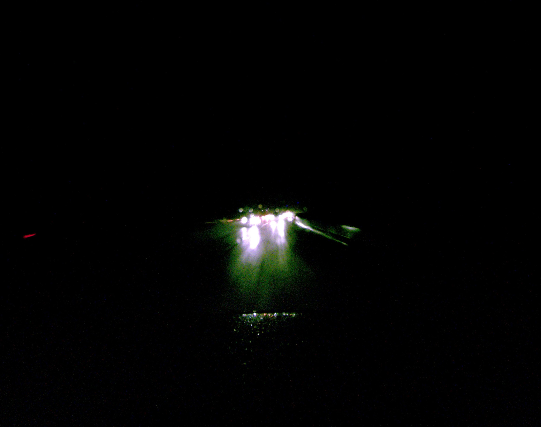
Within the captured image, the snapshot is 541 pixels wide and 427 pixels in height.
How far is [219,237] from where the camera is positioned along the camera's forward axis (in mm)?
14288

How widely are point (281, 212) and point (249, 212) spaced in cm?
4093

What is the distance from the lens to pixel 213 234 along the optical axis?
16842 mm

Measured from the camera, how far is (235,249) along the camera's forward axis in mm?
9174

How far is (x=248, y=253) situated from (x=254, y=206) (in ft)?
10.1

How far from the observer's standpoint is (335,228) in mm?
10719

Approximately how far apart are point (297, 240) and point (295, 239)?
1.25 ft

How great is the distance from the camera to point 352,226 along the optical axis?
950 cm

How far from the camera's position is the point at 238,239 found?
12.9m

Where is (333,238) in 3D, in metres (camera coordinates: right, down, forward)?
(3.43, 1.25, 10.50)

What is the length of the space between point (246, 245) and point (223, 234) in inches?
262

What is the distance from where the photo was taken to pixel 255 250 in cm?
869

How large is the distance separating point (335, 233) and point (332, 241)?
0.46 metres

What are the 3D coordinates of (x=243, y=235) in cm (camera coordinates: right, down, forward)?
(-230, 162, 1537)

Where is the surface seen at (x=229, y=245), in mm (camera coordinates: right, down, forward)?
(-2267, 1633, 10343)

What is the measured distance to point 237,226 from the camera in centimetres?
2710

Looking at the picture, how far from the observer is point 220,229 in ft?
73.9
